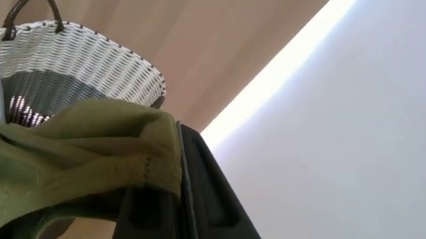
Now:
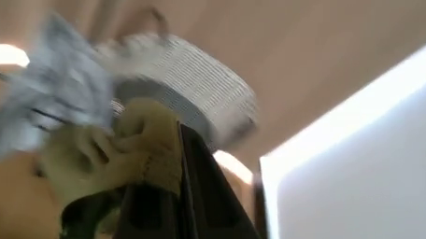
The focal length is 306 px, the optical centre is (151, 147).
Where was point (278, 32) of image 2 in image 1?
[172, 10]
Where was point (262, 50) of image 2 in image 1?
[160, 31]
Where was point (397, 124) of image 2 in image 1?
[287, 88]
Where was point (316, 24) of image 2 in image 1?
[205, 1]
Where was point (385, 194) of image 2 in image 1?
[287, 153]
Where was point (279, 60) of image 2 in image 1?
[178, 39]
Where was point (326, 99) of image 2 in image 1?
[226, 74]
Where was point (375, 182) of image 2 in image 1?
[278, 144]
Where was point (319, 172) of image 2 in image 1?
[231, 144]
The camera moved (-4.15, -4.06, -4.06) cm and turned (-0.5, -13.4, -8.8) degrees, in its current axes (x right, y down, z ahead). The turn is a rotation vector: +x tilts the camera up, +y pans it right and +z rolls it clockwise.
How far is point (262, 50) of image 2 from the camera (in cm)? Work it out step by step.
In image 1: (160, 31)
Lens distortion: small
Corrected for the turn = (160, 31) rotated by (0.5, 13.4, 8.8) degrees = (252, 31)
Parallax in y = 31 − 50 = -19 px
Pixels from centre = 31 − 147 = -116 px
Depth = (focal length × move down − pixels from centre × move ahead) ÷ parallax = (306 × (-4.06) − (-116) × (-4.06)) ÷ (-19) = (-1242.36 − 470.96) ÷ (-19) = -1713.32 ÷ (-19) = 90.2 cm
